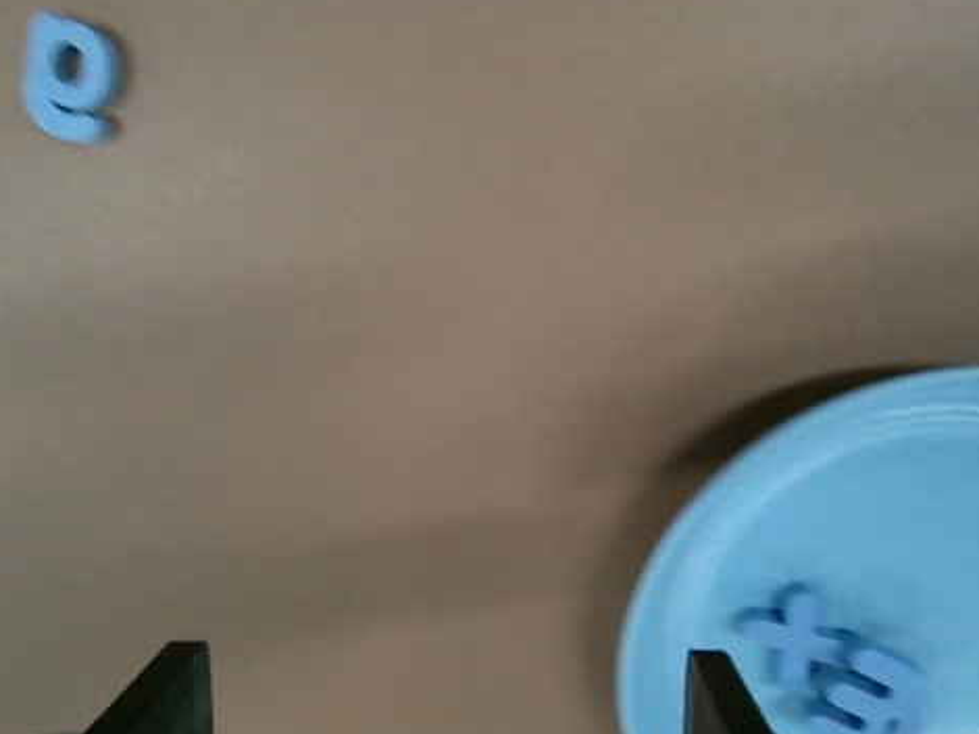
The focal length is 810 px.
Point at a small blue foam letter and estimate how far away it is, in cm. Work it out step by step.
Position in the image: (73, 65)
Endpoints: (58, 137), (82, 23)
Span in the image = √((82 - 58)² + (137 - 23)²) = 116 px
Physical span ≈ 3.3 cm
Distance from the camera = focal length · physical span / span in the image = 810 · 3.3 / 116 = 23.0 cm
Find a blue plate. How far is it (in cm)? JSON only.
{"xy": [967, 514], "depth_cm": 25.0}
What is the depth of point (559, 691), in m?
0.283
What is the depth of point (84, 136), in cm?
23.6
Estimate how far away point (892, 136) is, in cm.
22.6
